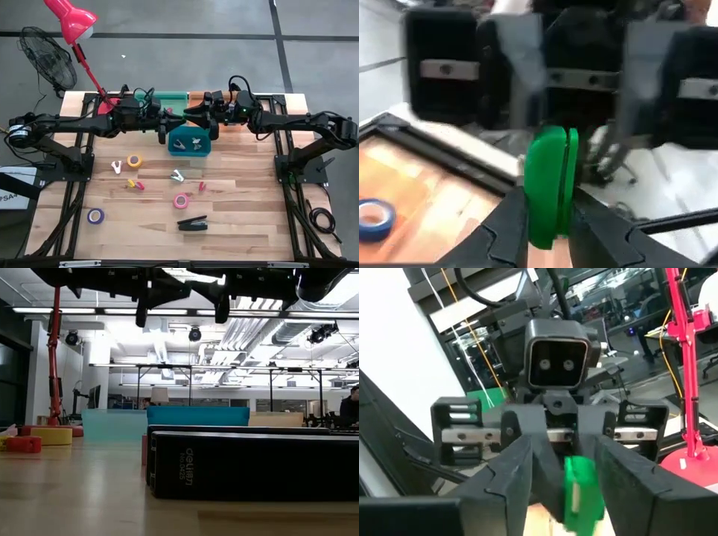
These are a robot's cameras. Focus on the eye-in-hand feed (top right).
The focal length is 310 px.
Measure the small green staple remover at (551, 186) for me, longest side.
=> 40 mm, roughly.
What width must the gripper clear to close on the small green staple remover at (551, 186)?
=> Around 15 mm, I'd say.
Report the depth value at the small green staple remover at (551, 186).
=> 94 mm, roughly.
